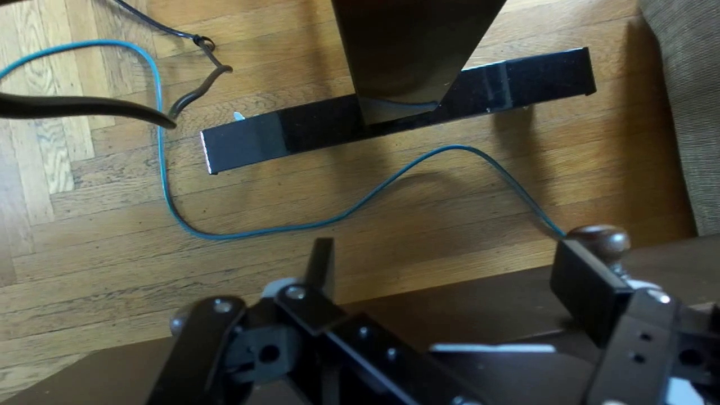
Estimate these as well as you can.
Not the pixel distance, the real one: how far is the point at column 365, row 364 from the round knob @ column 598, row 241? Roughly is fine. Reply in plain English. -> Estimated: 14 cm.
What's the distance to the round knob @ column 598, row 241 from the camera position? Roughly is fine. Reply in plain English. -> The camera is 18 cm from the round knob @ column 598, row 241.
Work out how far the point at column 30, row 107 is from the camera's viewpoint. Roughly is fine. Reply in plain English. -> It's about 16 cm away.
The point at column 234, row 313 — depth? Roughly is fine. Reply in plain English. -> That's 11 cm.
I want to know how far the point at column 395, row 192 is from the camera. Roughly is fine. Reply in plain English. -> That's 77 cm.
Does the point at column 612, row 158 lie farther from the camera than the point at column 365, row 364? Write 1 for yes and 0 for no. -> 1
